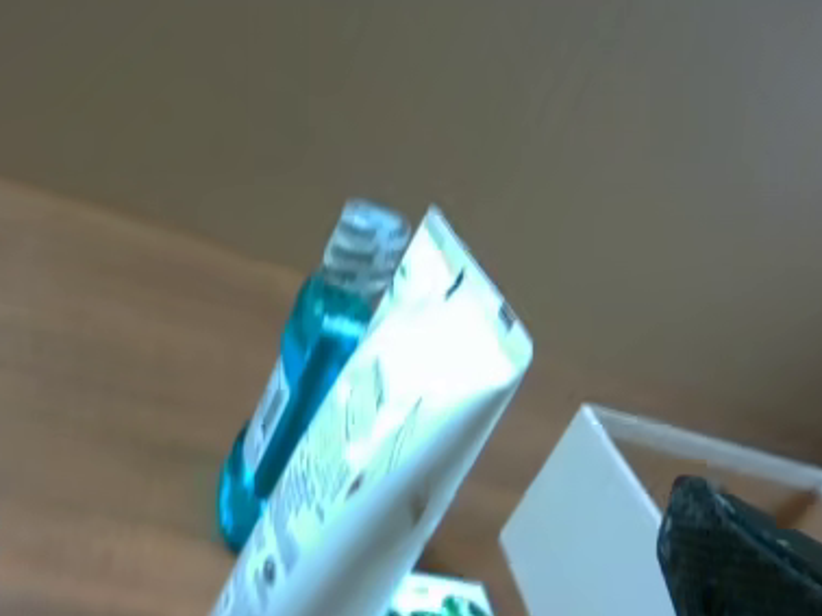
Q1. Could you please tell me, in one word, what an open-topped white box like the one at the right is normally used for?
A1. Storage

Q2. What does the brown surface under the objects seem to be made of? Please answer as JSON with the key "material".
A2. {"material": "wood"}

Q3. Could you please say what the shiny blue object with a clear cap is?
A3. A small bottle

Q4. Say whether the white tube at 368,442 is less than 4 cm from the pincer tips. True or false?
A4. False

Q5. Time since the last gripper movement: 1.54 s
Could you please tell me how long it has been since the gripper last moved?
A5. 1.54 seconds

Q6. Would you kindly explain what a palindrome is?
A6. A palindrome is a word or phrase that reads the same forwards and backwards.

